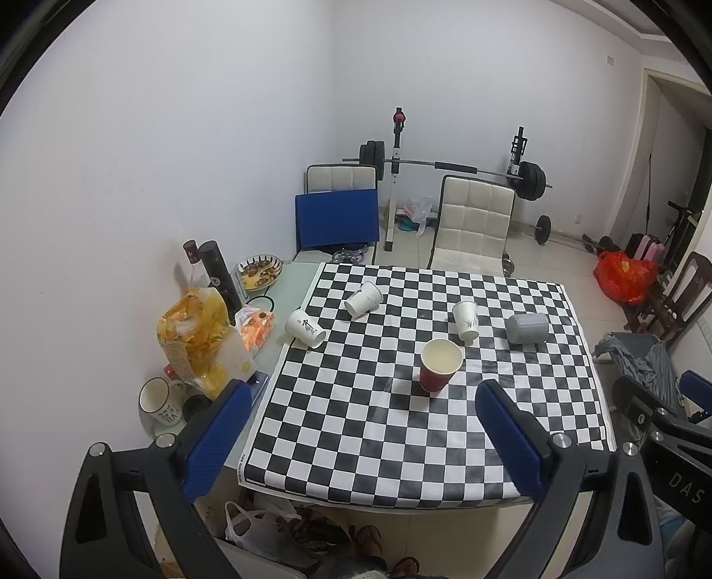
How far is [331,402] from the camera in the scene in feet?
1.958

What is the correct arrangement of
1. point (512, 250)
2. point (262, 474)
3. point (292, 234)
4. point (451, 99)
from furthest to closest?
point (512, 250)
point (451, 99)
point (292, 234)
point (262, 474)

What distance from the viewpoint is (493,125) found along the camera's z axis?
1.963 metres

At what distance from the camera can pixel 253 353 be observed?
2.220 feet

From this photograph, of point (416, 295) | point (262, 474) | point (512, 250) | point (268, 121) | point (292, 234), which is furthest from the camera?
point (512, 250)

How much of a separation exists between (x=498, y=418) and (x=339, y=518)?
111.6cm

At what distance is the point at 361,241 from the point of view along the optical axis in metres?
1.582

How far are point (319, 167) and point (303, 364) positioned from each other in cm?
122.7

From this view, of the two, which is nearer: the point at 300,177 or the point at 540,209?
the point at 300,177

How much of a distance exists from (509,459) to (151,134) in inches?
30.93

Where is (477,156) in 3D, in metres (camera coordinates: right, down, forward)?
(1.102, -1.218, 2.189)

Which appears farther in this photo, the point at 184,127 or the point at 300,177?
the point at 300,177

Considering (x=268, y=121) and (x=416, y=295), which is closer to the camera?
(x=416, y=295)

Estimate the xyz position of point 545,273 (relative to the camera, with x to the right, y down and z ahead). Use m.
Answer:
(1.667, -0.150, 2.071)

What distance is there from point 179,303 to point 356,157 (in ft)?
7.481

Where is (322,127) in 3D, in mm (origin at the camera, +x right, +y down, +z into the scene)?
(-241, -1150, 1754)

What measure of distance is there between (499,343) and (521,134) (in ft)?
6.417

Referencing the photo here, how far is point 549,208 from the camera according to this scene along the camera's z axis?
7.714 feet

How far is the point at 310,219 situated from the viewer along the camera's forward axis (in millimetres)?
1505

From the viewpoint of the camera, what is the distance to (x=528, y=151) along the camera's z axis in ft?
6.669

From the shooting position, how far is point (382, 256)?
7.336 ft

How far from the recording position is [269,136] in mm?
1051

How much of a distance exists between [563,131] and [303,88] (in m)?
2.325
